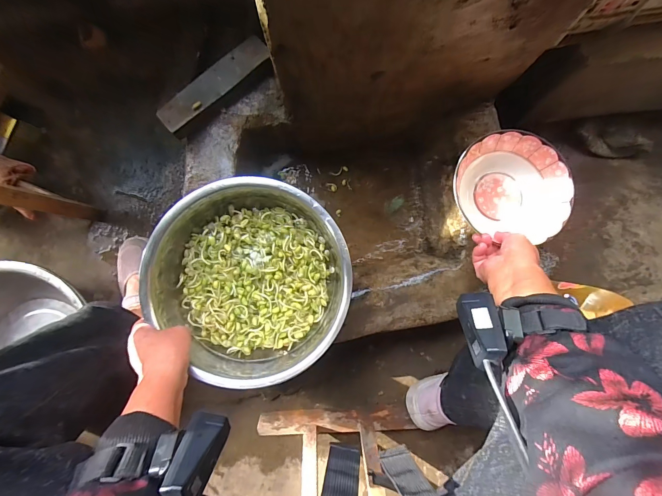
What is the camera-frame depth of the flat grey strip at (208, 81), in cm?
50.0
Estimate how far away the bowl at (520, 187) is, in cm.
47.7
